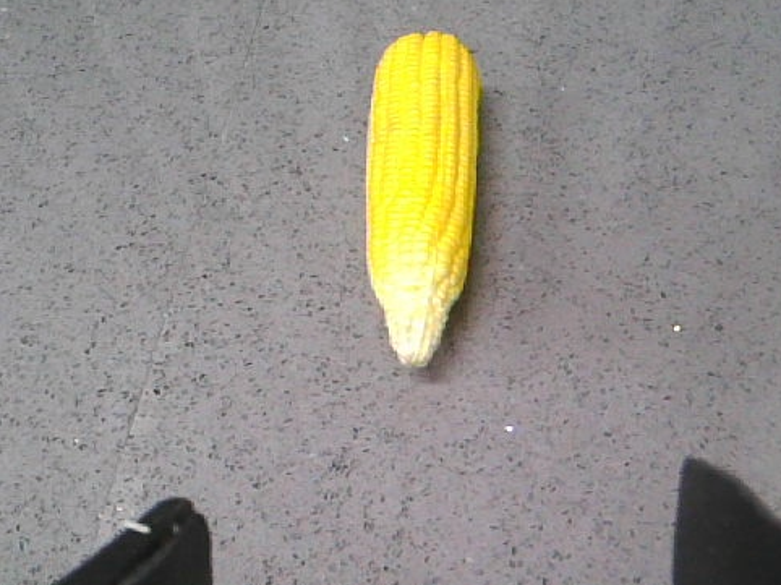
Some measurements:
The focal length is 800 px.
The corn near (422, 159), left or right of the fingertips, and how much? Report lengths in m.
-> left 0.009 m
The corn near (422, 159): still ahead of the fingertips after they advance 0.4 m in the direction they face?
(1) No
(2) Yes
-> 1
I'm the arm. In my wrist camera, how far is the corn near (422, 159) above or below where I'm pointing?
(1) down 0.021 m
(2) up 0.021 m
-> 2
